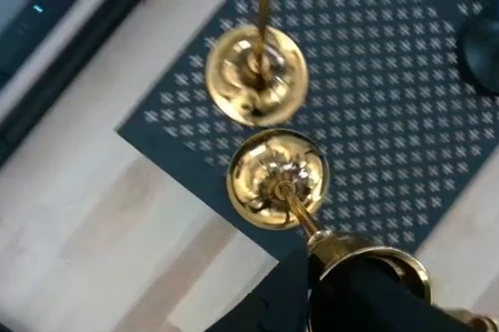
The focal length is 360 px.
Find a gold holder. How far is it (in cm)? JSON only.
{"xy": [257, 68], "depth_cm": 22.3}
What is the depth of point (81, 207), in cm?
37.3
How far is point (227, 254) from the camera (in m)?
0.388
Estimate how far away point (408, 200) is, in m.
0.259
